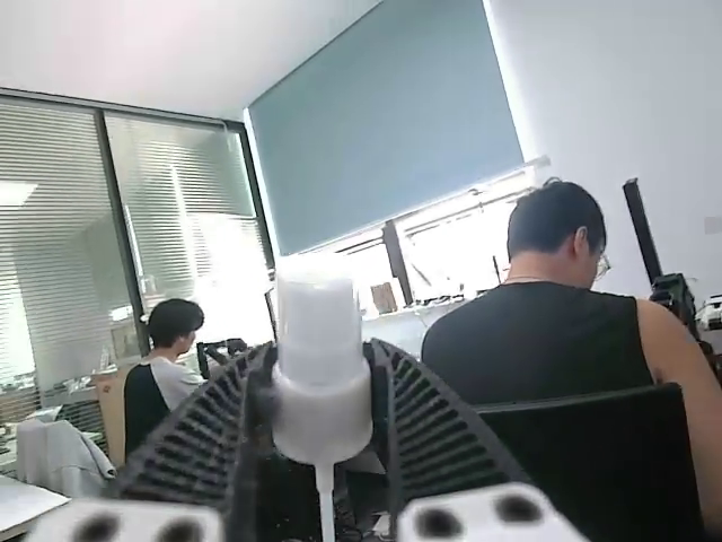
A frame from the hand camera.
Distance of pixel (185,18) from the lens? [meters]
~2.524 m
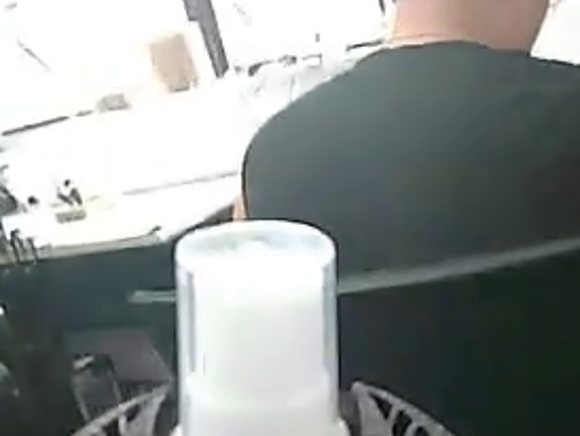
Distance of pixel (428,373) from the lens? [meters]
~0.723 m
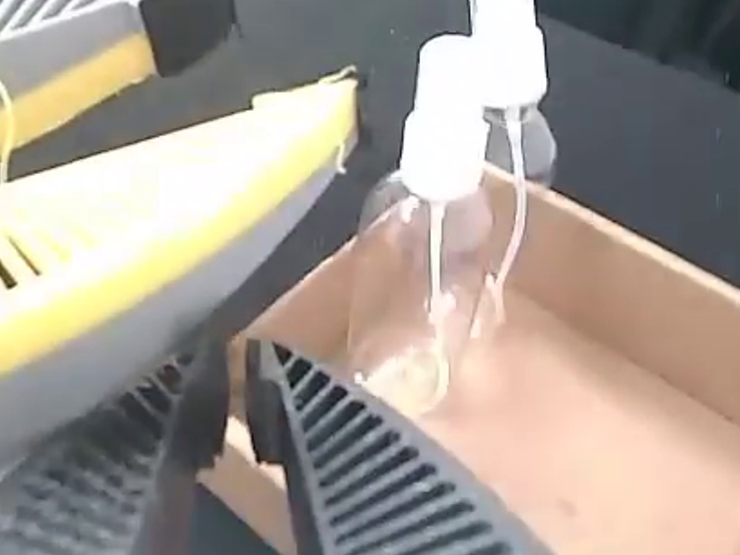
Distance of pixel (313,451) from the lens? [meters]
~0.103 m
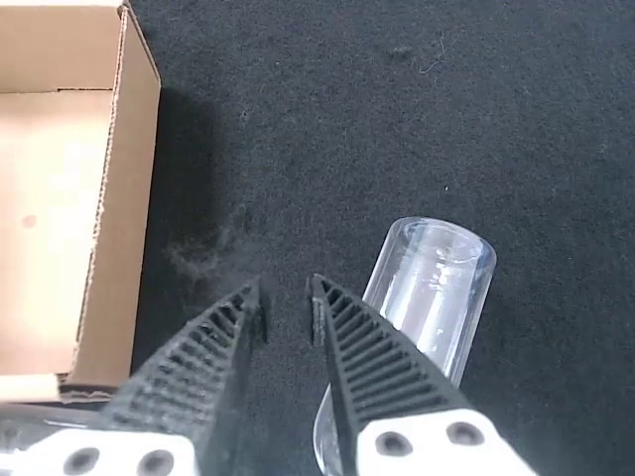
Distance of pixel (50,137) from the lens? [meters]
~0.221 m
